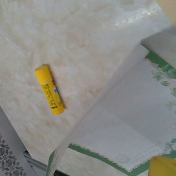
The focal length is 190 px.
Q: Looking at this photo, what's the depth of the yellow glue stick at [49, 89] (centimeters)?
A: 33.4 cm
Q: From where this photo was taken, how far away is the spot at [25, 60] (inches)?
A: 14.7 in
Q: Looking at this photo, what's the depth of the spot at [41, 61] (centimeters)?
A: 34.1 cm
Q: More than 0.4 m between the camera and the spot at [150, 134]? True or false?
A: false
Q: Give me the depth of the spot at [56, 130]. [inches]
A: 17.5 in
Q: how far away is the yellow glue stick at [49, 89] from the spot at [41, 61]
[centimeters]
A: 5.6 cm
